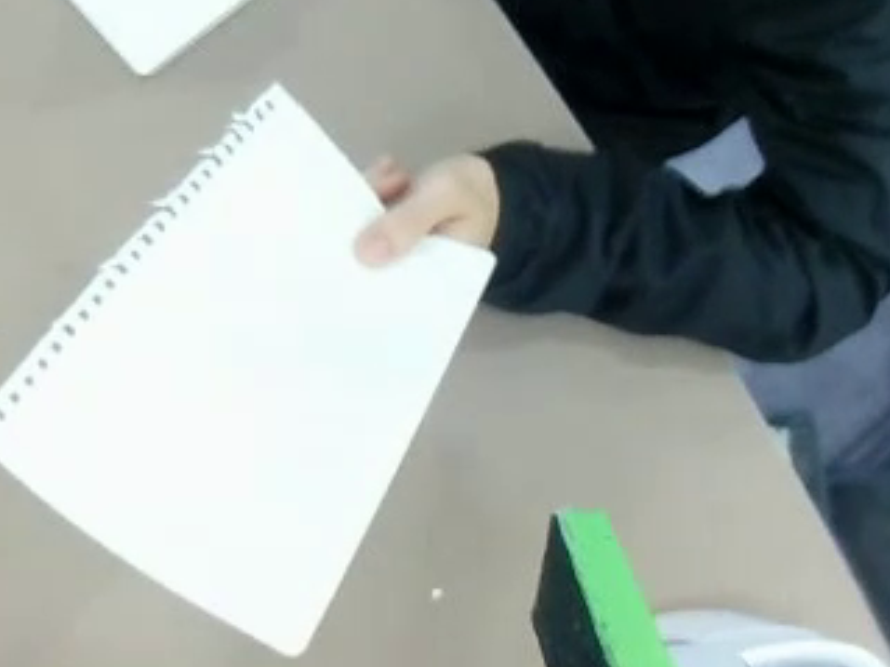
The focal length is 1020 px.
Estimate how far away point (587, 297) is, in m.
0.531
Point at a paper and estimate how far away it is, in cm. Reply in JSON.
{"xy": [216, 417], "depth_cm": 37.0}
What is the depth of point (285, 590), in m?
0.350
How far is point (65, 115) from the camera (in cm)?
58.7
